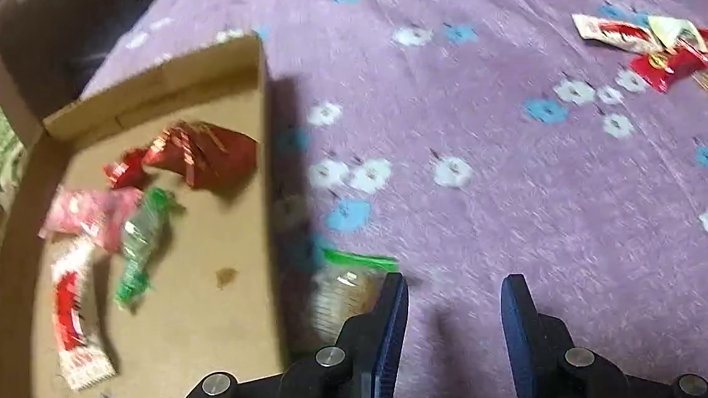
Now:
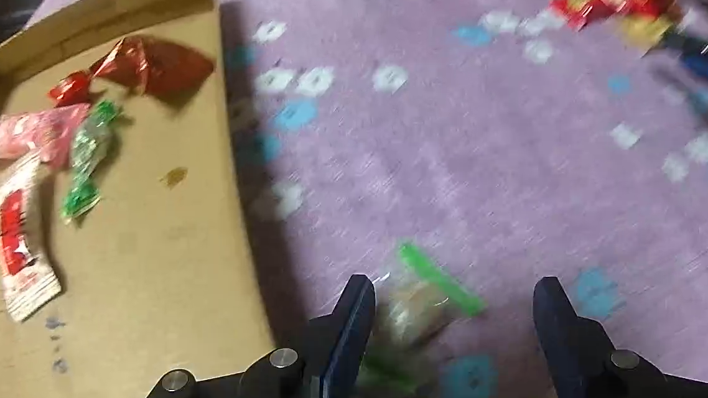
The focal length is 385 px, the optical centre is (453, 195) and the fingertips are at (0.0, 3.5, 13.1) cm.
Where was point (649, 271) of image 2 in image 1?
out of view
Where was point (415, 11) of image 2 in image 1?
[482, 83]
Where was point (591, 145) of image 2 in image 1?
[675, 239]
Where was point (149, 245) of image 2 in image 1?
[199, 341]
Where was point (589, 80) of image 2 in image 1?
[675, 155]
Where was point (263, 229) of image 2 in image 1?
[311, 342]
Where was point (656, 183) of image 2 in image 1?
out of view
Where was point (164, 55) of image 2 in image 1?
[208, 146]
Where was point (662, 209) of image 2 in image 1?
out of view
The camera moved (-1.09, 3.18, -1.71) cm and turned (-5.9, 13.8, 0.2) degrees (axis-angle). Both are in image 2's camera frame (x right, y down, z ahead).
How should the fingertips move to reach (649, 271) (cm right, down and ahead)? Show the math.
In image 1: out of view, so can't triangulate
Estimated depth ≈ 17.6 cm
Right of the camera ≈ 10.1 cm
Down from the camera ≈ 3.9 cm
From the fingertips = (right, down, depth) - fingertips = (10.1, 3.9, 17.6) - (0.0, 3.5, 13.1) = (10.1, 0.4, 4.5) cm
Between the fingers? no
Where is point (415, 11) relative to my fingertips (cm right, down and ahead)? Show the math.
In image 1: (482, 83)
Lens distortion: too large to triangulate
Estimated depth ≈ 23.3 cm
Right of the camera ≈ -2.5 cm
Down from the camera ≈ -12.2 cm
From the fingertips = (right, down, depth) - fingertips = (-2.5, -12.2, 23.3) - (0.0, 3.5, 13.1) = (-2.5, -15.7, 10.2) cm
Between the fingers? no
